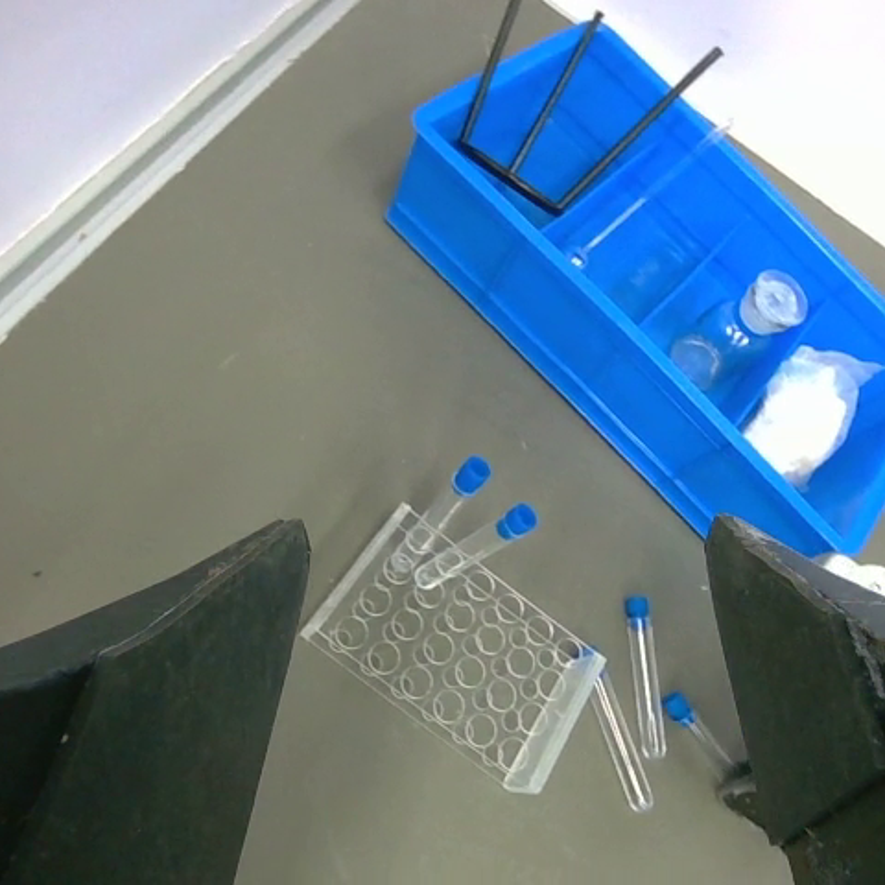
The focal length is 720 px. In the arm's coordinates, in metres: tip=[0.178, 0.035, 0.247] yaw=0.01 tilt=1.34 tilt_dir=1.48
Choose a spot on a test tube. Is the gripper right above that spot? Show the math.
Test tube: at (694, 725)
Where the gripper would land: (320, 682)
Gap right in the image ≈ 0.212 m
Gap up in the image ≈ -0.013 m
Image right, in the arm's axes = (cos(yaw), sin(yaw)) = (cos(0.01), sin(0.01)) = (1.000, 0.010)
Image up, in the arm's axes = (-sin(yaw), cos(yaw)) = (-0.010, 1.000)
Move = gap right × image right + gap up × image up = 0.212 × (1.000, 0.010) + (-0.013) × (-0.010, 1.000) = (0.212, -0.011) m
Goal = tip + move = (0.178, 0.035) + (0.212, -0.011) = (0.390, 0.024) m
Length of the move = √(0.212² + (-0.011)²) = 0.212 m
Lined up (within 0.02 m)? 0.212 ≥ 0.02, so no
